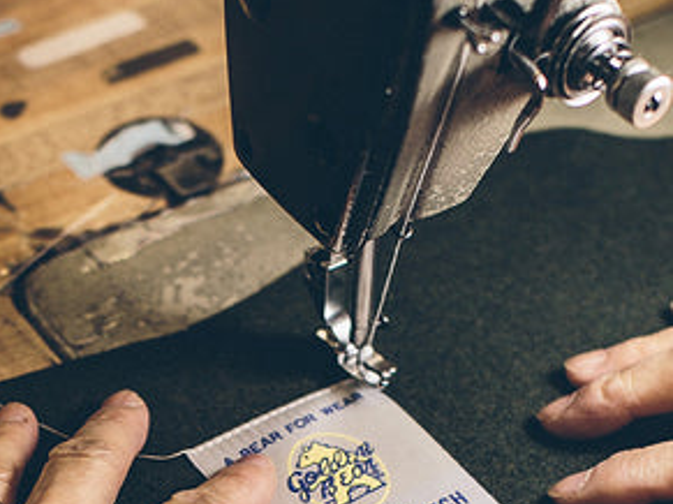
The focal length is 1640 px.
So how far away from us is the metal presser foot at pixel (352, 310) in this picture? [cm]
43.7 cm
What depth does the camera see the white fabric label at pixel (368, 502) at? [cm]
42.3 cm
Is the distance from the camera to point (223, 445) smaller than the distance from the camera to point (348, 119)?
Nope
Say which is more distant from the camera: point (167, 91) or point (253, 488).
Point (167, 91)
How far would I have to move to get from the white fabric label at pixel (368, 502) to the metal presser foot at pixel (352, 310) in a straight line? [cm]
5.3 cm
